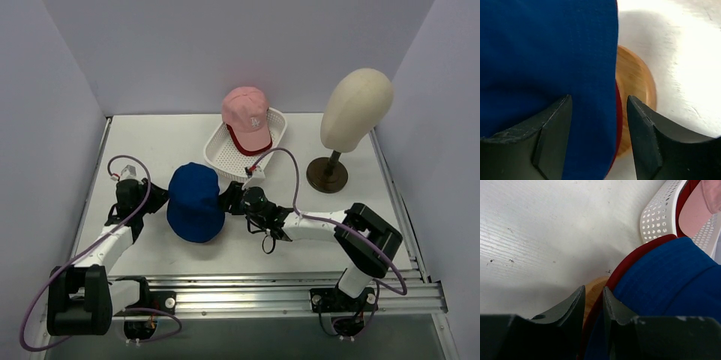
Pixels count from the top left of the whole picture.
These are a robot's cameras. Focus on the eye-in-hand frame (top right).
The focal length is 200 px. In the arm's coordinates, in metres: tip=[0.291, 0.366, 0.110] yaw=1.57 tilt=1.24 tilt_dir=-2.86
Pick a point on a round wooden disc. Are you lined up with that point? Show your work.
Round wooden disc: at (636, 87)
Where the gripper would land, going straight down: (597, 97)
Offset right in the image ~ -0.009 m (measured in the arm's xy plane; from this camera angle, the point appears right of the landing spot)
Offset up in the image ~ 0.021 m
Image right, in the arm's axes = (cos(yaw), sin(yaw)) = (cos(1.57), sin(1.57)) = (0.001, 1.000)
Image up, in the arm's axes = (-sin(yaw), cos(yaw)) = (-1.000, 0.001)
Move = offset right * image right + offset up * image up = -0.009 * (0.001, 1.000) + 0.021 * (-1.000, 0.001) = (-0.021, -0.009) m
New position = tip + move = (0.291, 0.366) + (-0.021, -0.009) = (0.270, 0.357) m
Length of the move = sqrt((-0.021)**2 + (-0.009)**2) = 0.023 m
Lined up (within 0.02 m)? 0.023 >= 0.02, so no
